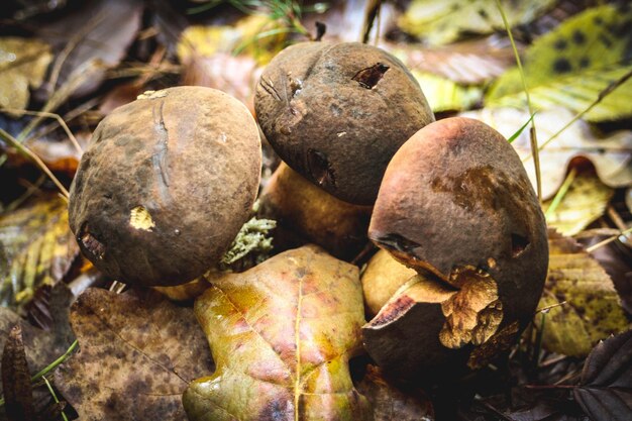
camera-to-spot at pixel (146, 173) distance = 21.8 cm
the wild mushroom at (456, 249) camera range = 21.1 cm
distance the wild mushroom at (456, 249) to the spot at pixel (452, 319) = 2.8 cm
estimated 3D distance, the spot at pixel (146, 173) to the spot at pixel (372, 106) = 8.5 cm
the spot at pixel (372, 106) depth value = 23.2 cm
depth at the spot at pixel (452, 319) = 22.2 cm
